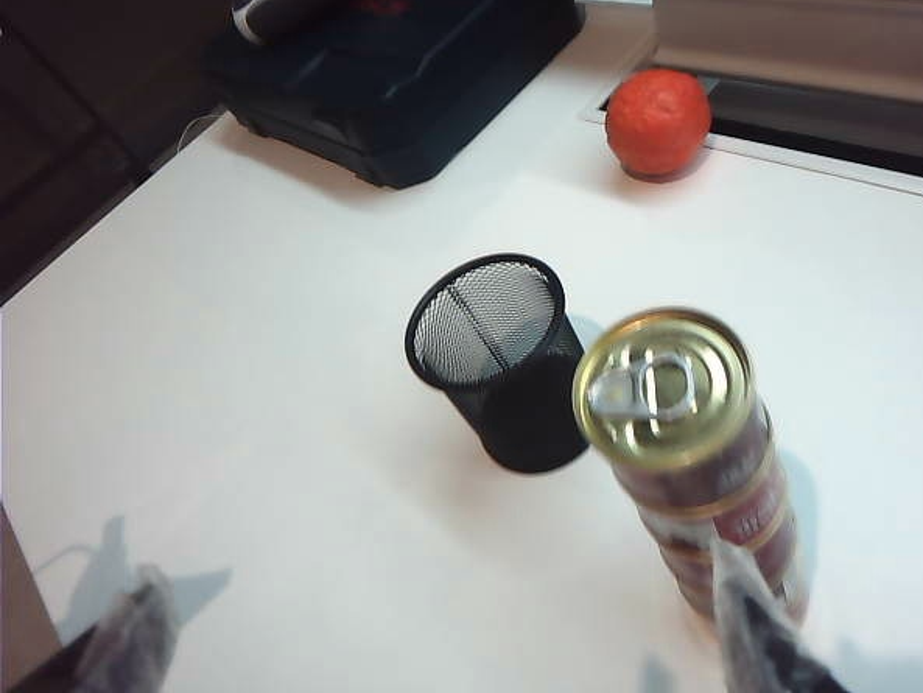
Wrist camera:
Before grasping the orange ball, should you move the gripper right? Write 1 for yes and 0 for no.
1

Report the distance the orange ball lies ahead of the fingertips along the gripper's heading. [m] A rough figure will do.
0.42

